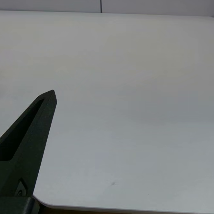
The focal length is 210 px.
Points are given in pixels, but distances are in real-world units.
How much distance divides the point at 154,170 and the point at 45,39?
1.502ft

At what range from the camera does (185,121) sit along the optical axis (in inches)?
14.52

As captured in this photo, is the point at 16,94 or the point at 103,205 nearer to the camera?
the point at 103,205

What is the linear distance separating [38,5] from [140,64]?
1.375 feet

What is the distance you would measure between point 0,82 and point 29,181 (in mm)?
429

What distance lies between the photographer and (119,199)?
281 mm

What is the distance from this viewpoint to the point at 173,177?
29.9 cm

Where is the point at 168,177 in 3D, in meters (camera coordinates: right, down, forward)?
(0.089, 0.102, 0.299)

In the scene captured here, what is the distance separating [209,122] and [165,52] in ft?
0.755

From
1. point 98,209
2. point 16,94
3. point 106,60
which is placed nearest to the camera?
point 98,209

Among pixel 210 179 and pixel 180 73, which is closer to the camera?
pixel 210 179

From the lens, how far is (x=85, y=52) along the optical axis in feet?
1.736

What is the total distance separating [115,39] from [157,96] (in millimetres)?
243

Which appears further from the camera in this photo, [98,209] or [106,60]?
[106,60]

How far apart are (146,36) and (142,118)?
0.300 m

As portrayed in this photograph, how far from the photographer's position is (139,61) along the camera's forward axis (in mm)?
496

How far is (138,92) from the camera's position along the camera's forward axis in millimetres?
424

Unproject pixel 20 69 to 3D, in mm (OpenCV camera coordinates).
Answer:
(-200, -86, 486)

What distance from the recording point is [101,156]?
0.326m

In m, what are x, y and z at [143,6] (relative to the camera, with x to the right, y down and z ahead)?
(0.115, -0.317, 0.648)

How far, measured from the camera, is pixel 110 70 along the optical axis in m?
0.475

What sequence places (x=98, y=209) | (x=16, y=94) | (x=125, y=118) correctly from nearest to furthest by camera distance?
1. (x=98, y=209)
2. (x=125, y=118)
3. (x=16, y=94)

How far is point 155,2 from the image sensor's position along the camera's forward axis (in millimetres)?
633
